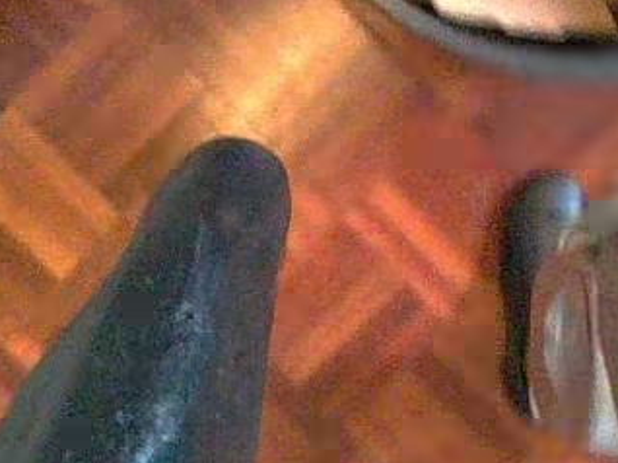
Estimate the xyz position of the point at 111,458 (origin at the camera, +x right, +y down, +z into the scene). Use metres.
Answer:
(-0.014, 0.016, 0.059)

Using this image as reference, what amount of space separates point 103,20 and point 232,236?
61.1 cm

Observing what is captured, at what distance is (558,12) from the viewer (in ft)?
1.153

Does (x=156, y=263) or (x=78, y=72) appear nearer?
(x=156, y=263)

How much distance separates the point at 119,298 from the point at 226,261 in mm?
10

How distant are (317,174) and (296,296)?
0.103m

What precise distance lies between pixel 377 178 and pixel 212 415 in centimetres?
57.4

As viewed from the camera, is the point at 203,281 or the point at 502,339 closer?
the point at 203,281

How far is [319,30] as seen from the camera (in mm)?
615

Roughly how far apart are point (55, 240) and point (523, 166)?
1.268ft

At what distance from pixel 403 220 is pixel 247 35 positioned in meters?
0.194

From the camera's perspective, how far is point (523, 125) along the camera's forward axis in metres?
0.608

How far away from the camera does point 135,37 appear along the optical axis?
645 mm

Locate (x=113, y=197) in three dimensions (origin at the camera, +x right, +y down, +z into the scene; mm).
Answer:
(-159, -30, 669)

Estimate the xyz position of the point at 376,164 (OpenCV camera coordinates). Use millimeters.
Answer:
(54, -55, 634)

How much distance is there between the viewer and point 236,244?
0.256 feet

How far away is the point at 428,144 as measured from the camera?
624 millimetres

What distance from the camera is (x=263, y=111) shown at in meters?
0.636

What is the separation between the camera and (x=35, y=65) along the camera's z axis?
2.166ft

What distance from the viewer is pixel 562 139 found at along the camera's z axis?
60.5cm

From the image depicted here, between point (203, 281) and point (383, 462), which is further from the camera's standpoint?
point (383, 462)
